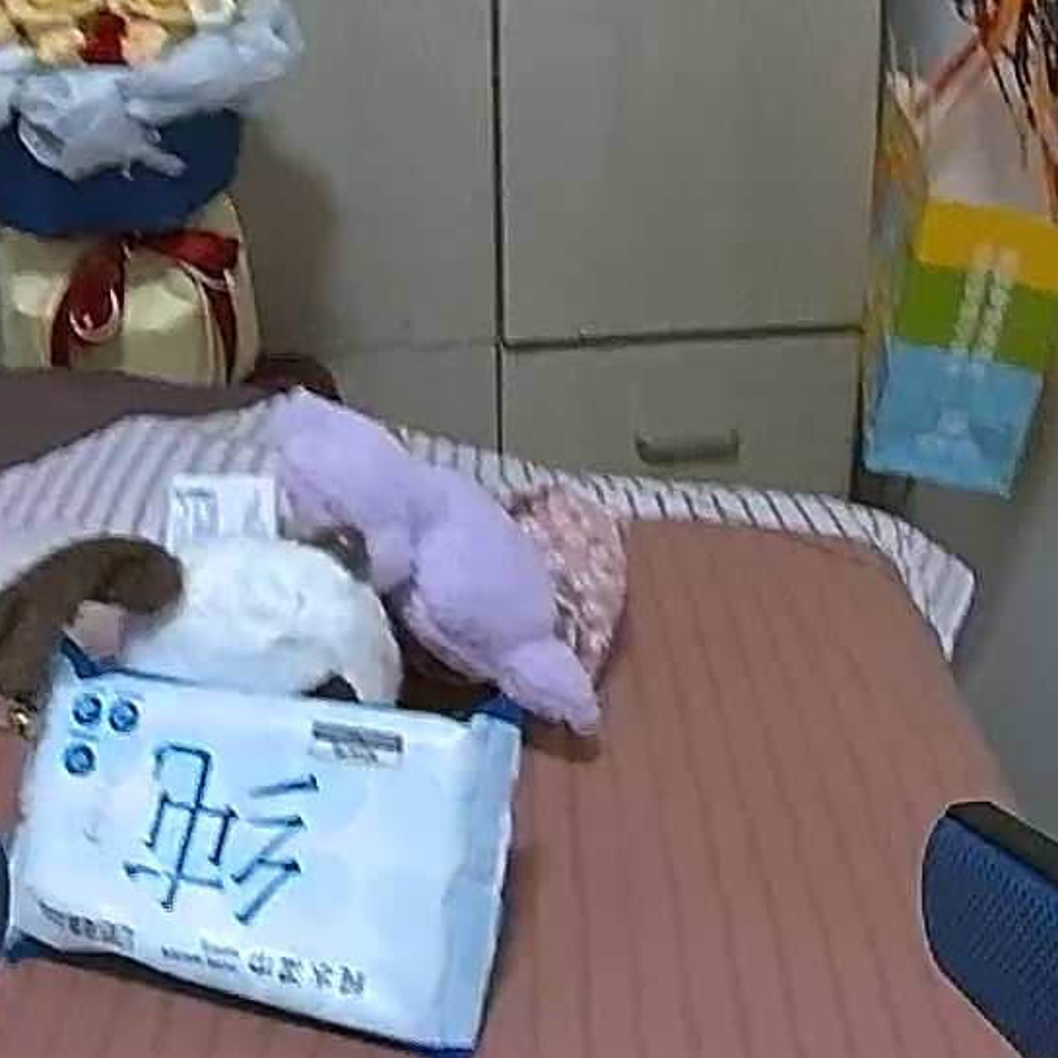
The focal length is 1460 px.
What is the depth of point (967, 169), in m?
0.865
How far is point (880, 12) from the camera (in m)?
1.235
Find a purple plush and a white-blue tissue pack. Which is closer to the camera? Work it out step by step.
Purple plush: pixel (466, 583), depth ≈ 41.4 cm
White-blue tissue pack: pixel (263, 845), depth ≈ 33.2 cm
Depths: 33.2 < 41.4
Closer to the camera: white-blue tissue pack
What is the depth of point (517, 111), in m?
1.203
